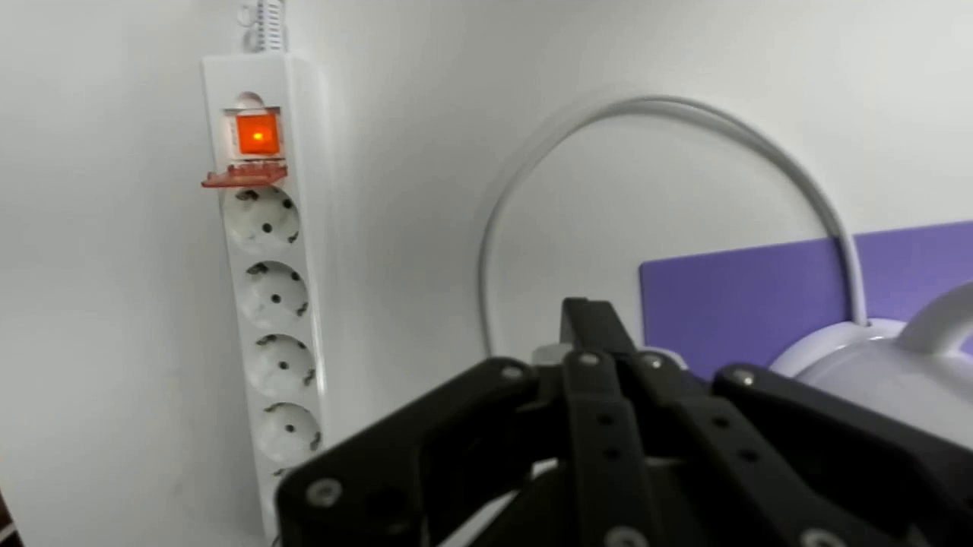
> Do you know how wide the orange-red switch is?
My estimate is 21 millimeters.
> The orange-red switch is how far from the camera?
290 millimeters, roughly.
